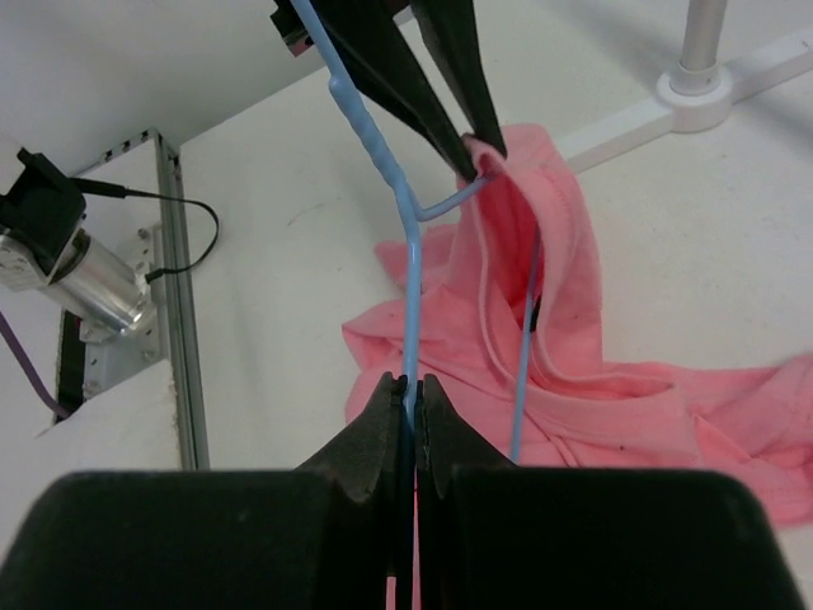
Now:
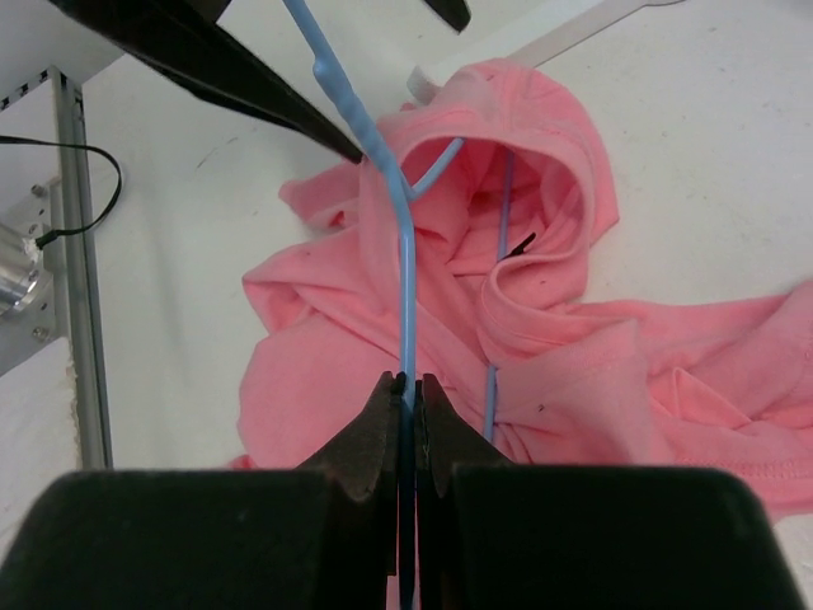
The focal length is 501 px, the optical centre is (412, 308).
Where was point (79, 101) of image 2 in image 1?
[172, 158]
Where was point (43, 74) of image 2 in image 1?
[144, 133]
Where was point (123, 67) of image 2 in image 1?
[220, 133]
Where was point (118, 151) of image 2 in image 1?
[214, 206]
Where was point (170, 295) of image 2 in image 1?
[263, 331]
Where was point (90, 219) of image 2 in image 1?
[188, 261]
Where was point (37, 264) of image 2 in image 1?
[145, 296]
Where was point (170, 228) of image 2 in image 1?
[262, 274]
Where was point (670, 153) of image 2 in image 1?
[689, 250]
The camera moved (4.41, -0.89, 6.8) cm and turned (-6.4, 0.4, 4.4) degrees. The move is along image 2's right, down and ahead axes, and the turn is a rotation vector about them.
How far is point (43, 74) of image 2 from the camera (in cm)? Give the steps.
Same point in image 1: (144, 133)
Lens distortion: small
With the camera's turn undone = (144, 133) rotated by (6.4, -0.4, -4.4) degrees = (112, 89)
Shift in x = 112 - 43 = 69 px
Pixels from centre = 112 - 412 = -300 px
Depth = (focal length × move right - pixels from centre × move ahead) / shift = (501 × 4.41 - (-300) × 6.8) / 69 = (2209.41 - (-2040)) / 69 = 4249.41 / 69 = 61.6 cm
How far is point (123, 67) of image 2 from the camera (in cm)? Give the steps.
Same point in image 1: (220, 133)
Lens distortion: small
With the camera's turn undone = (220, 133) rotated by (6.4, -0.4, -4.4) degrees = (191, 83)
Shift in x = 191 - 123 = 68 px
Pixels from centre = 191 - 412 = -221 px
Depth = (focal length × move right - pixels from centre × move ahead) / shift = (501 × 4.41 - (-221) × 6.8) / 68 = (2209.41 - (-1502.8)) / 68 = 3712.21 / 68 = 54.6 cm
